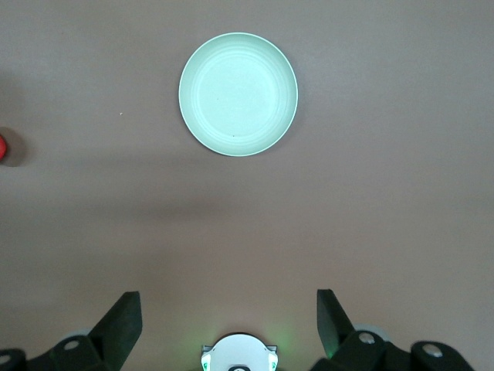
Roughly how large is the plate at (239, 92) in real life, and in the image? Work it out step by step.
True span ~ 22.9 cm
Opposite edges: (238, 32), (238, 155)
Span in the image = 155 - 32 = 123 px
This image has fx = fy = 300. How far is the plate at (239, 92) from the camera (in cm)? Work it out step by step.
Depth = focal length * true span / span in the image = 300 * 22.9 / 123 = 55.9 cm
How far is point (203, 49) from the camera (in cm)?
55.6
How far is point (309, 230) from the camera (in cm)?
65.7
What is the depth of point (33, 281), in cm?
67.5
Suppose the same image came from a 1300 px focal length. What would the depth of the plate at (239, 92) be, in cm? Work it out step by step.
Depth = focal length * true span / span in the image = 1300 * 22.9 / 123 = 242.0 cm
